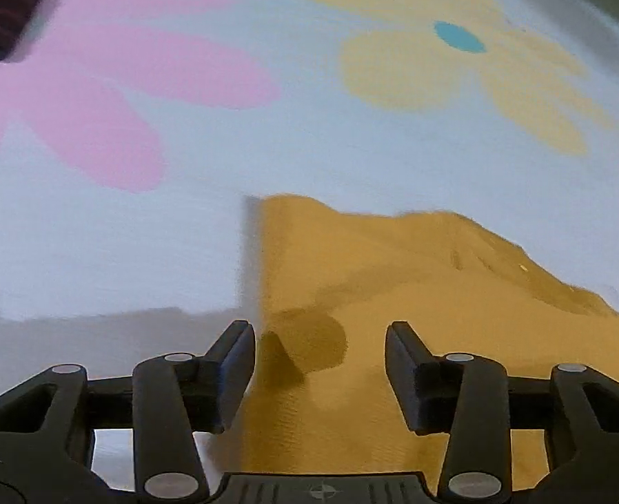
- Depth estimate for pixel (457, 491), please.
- 6.2cm
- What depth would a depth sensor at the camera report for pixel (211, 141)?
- 22.7cm
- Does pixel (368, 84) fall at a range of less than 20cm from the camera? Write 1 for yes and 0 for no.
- 0
